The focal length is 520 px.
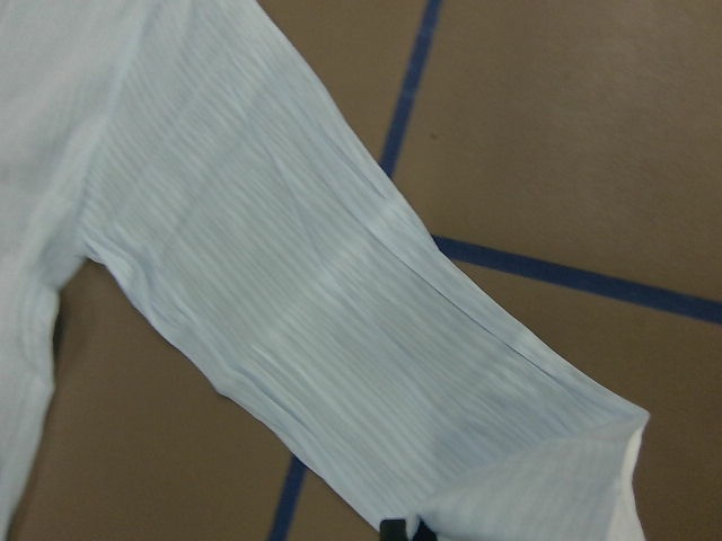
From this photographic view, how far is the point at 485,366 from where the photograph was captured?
9.69 inches

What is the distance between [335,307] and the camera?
27.1 cm

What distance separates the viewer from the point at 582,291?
0.244 m

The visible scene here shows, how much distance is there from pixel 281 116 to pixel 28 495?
261mm

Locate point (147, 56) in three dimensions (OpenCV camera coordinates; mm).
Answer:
(-137, -135, 332)

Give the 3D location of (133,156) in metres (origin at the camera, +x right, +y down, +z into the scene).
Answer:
(-0.141, -0.070, 0.323)

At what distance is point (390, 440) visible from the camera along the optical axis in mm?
251

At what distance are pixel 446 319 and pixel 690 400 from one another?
11.0 cm

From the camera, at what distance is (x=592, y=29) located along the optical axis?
26.7 centimetres

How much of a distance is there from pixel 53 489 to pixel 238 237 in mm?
176

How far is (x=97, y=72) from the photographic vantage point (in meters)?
0.332

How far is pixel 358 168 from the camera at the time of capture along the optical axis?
285 millimetres

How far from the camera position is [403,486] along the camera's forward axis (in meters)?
0.245

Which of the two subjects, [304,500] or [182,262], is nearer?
[304,500]

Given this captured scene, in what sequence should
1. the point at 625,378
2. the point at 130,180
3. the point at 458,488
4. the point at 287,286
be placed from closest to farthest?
the point at 458,488 < the point at 625,378 < the point at 287,286 < the point at 130,180

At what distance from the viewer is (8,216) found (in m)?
0.327

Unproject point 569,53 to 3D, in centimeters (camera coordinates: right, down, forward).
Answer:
(10.6, -11.1, 26.7)

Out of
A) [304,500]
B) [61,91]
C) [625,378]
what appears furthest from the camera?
[61,91]

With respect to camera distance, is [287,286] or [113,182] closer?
[287,286]

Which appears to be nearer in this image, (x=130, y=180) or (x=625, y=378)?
(x=625, y=378)

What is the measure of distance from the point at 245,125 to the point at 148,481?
206 mm

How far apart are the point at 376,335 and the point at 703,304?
14.9cm

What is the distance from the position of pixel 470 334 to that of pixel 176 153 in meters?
0.203
